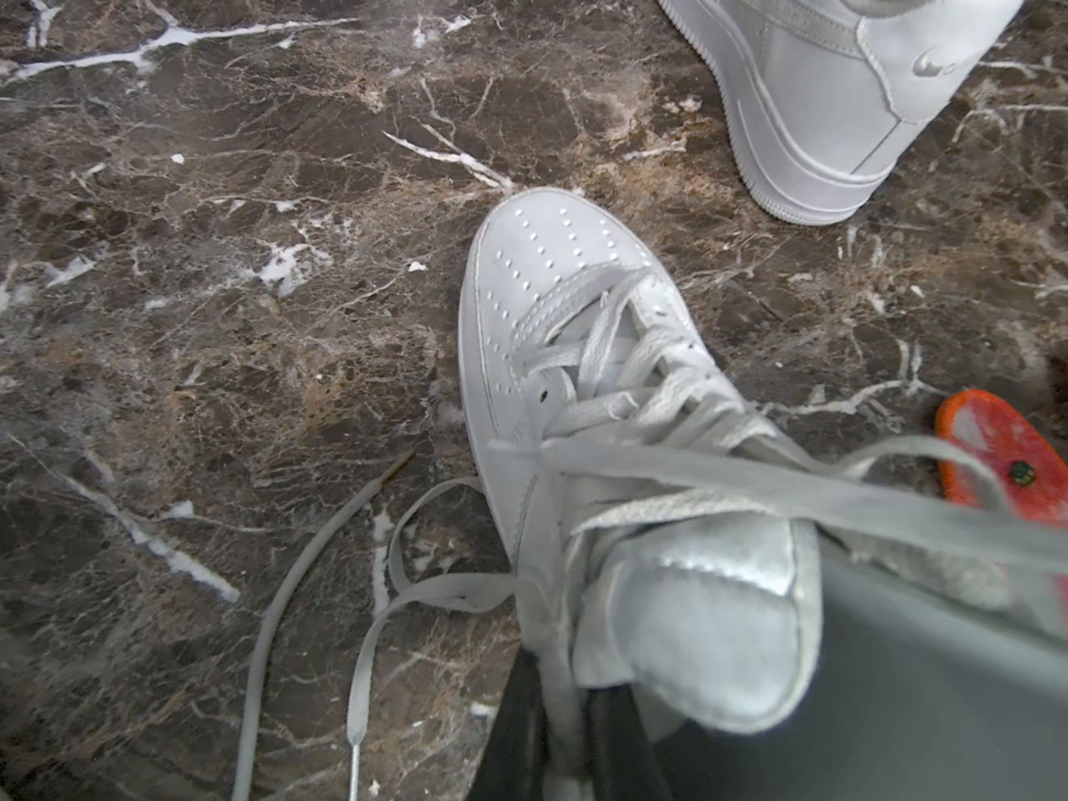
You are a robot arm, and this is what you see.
### Suppose you skip the tongue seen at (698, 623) except when it is nearer the camera than the white shoe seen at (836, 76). Do you skip the tongue?
no

### For someone behind the camera facing the same way, is the white shoe on their right-hand side?
yes

